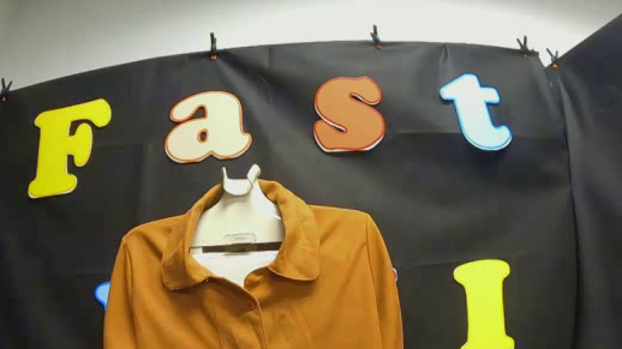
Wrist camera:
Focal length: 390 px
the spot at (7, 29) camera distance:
56.1 inches.
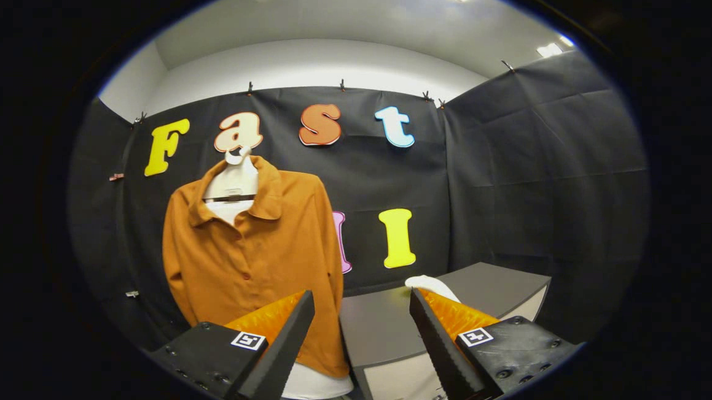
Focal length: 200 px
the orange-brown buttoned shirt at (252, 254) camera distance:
14.1 inches.
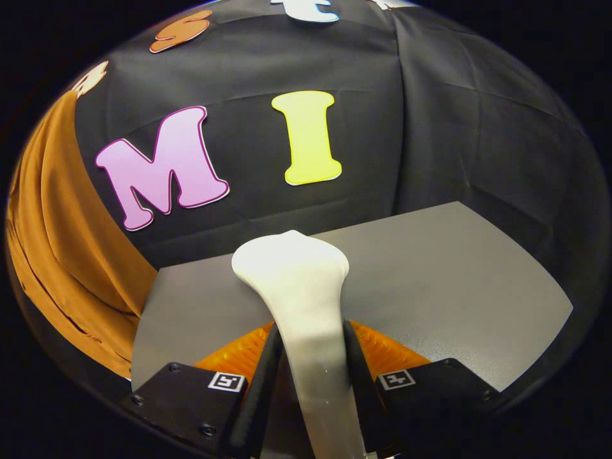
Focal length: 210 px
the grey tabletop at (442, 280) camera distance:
6.6 inches.
